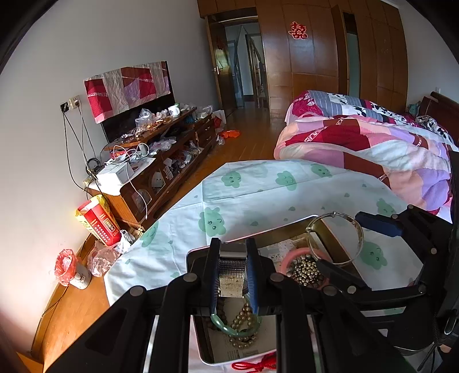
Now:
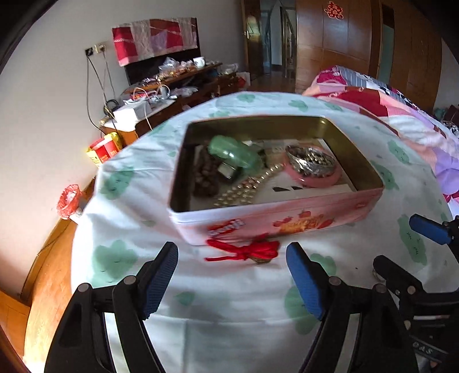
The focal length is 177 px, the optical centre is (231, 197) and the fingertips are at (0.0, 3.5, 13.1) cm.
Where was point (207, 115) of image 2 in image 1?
[198, 215]
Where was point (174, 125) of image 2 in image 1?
[167, 233]
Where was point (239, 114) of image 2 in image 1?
[229, 212]
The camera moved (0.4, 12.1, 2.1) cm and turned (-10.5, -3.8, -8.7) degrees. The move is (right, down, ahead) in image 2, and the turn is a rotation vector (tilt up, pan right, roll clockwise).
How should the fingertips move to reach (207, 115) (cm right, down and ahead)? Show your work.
In image 1: (198, 215)
Lens distortion: too large to triangulate
Estimated depth ~ 31.1 cm
Right of the camera ~ -4.6 cm
Down from the camera ~ -15.8 cm
From the fingertips = (right, down, depth) - fingertips = (-4.6, -15.8, 31.1) - (0.0, 3.5, 13.1) = (-4.6, -19.3, 18.0) cm
Is that point where the fingertips would close? no
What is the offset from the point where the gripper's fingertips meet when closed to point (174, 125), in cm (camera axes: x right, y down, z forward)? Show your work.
In image 1: (167, 233)
Lens distortion: too large to triangulate
Estimated depth ~ 29.3 cm
Right of the camera ~ -10.5 cm
Down from the camera ~ -13.2 cm
From the fingertips = (right, down, depth) - fingertips = (-10.5, -13.2, 29.3) - (0.0, 3.5, 13.1) = (-10.5, -16.7, 16.2) cm
Is that point where the fingertips would close? no
